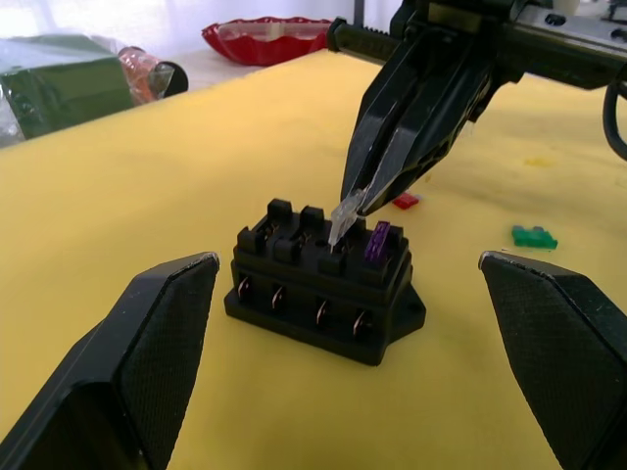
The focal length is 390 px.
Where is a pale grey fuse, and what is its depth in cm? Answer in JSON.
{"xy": [343, 213], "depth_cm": 13.7}
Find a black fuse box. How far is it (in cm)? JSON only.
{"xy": [323, 293], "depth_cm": 13.8}
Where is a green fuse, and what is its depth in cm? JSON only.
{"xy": [535, 236], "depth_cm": 18.6}
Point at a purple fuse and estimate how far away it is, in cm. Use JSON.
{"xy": [376, 242], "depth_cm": 13.6}
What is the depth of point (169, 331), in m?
0.07
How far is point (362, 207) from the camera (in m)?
0.14
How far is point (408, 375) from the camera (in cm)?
12.8
